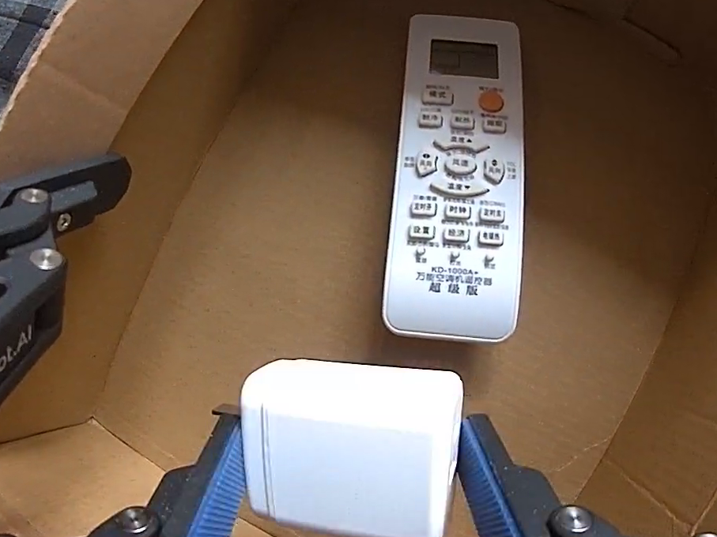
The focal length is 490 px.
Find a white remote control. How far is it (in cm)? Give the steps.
Location: (454, 249)
Endpoints: (396, 173), (522, 184)
Apparent size = sqrt((522 - 396)**2 + (184 - 173)**2) = 126 px
Physical size ~ 4.6 cm
Distance = focal length * physical size / apparent size = 490 * 4.6 / 126 = 17.9 cm
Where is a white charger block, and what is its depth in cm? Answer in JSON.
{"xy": [345, 448], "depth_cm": 10.3}
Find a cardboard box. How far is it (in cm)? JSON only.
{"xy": [709, 53], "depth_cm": 15.3}
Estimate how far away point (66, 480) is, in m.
0.161
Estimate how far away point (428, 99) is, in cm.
17.3
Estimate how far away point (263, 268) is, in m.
0.201
